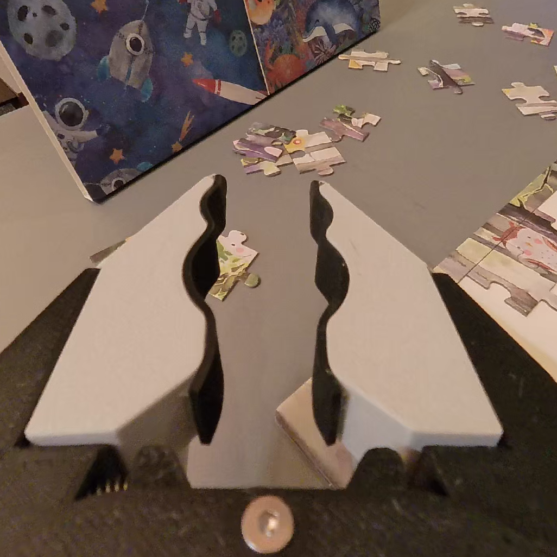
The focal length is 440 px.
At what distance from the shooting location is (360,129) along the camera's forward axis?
0.29 metres

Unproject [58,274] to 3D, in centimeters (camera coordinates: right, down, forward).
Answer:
(-11.3, -0.4, 22.4)

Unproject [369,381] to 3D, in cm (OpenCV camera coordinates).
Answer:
(1.5, 1.6, 7.4)

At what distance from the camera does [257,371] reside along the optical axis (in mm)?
194

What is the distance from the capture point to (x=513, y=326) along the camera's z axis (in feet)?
0.67

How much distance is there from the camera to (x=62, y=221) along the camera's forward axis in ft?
0.80

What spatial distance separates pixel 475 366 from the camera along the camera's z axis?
76mm

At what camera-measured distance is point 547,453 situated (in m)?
0.07

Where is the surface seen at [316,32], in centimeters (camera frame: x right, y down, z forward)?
(3.0, -19.5, 32.3)

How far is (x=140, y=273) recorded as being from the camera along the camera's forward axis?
9.3 centimetres

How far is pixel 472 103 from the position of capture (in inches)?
12.08

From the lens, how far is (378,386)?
0.239ft
